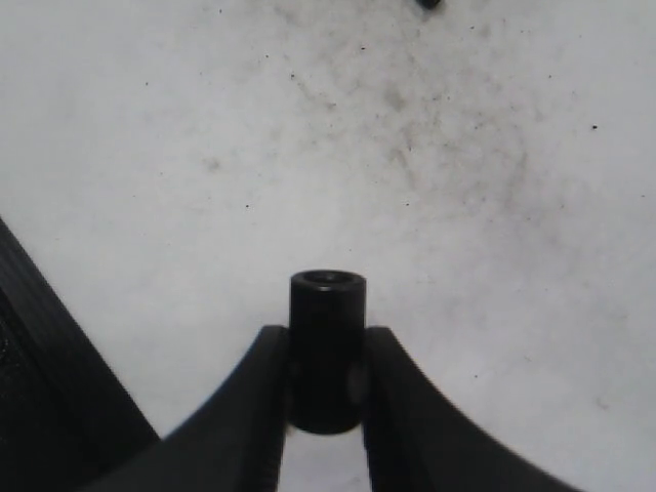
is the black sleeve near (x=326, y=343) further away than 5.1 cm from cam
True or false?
true

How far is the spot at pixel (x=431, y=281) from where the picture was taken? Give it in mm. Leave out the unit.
345

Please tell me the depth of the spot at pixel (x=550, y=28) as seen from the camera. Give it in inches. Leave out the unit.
14.9

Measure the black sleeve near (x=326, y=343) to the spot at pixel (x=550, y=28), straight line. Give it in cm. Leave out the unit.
36.2

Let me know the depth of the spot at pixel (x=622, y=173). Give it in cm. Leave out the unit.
37.9

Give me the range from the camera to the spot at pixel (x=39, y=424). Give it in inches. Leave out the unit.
11.4

